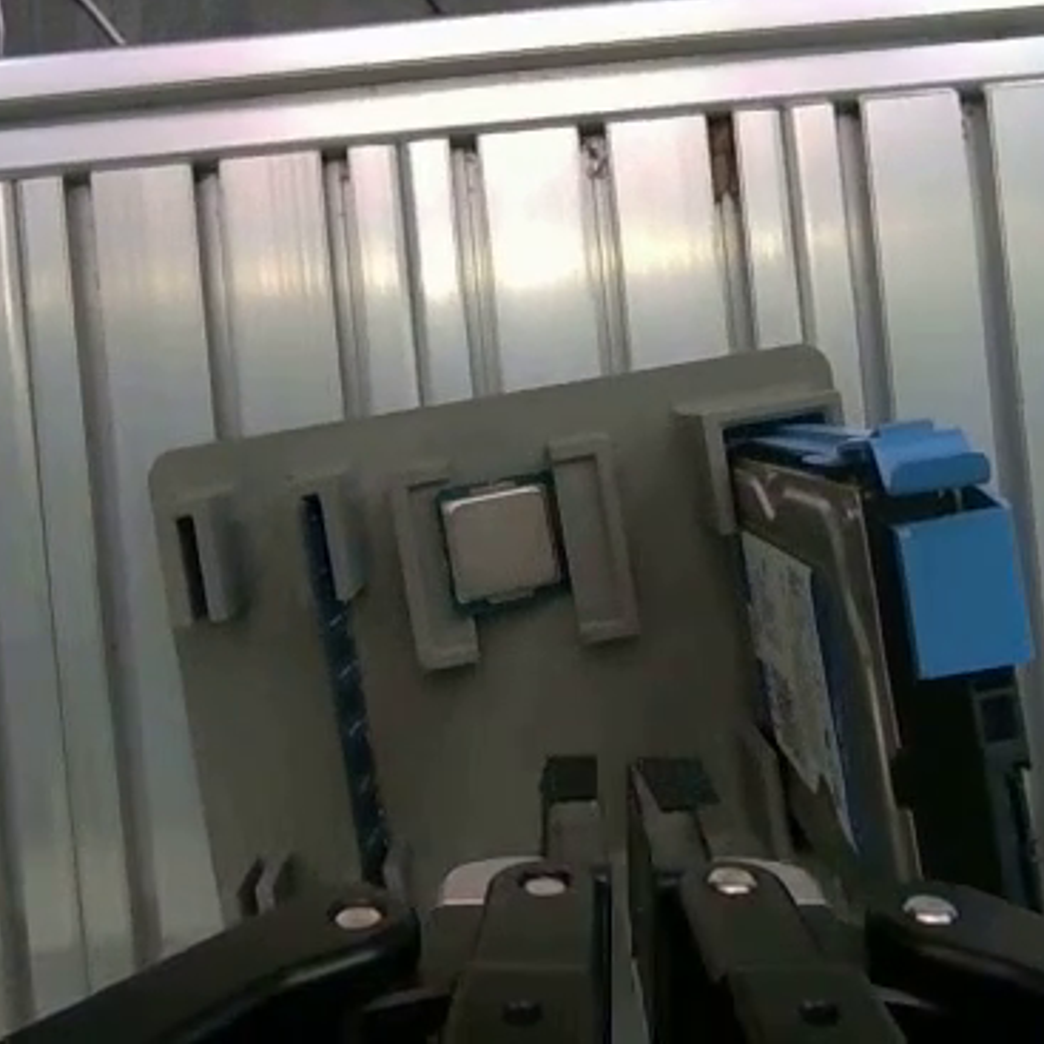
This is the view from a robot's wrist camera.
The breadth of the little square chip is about 3 cm.
